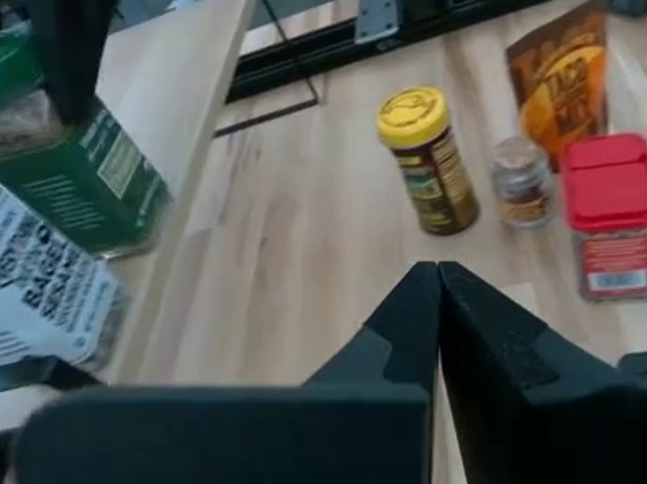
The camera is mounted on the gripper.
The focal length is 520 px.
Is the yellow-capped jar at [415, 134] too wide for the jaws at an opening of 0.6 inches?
Yes
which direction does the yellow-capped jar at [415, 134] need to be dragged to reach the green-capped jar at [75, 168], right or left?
Left
